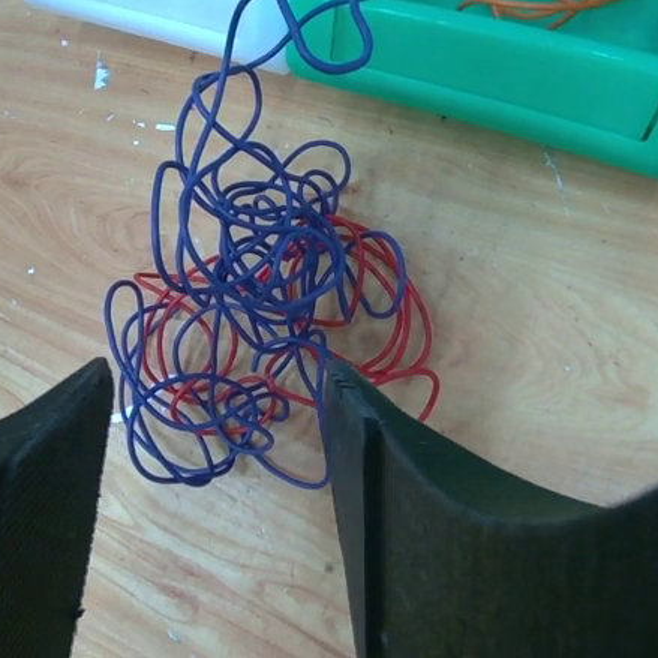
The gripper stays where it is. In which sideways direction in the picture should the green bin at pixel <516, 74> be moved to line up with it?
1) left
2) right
1
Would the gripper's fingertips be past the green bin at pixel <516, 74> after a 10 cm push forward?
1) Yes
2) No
1
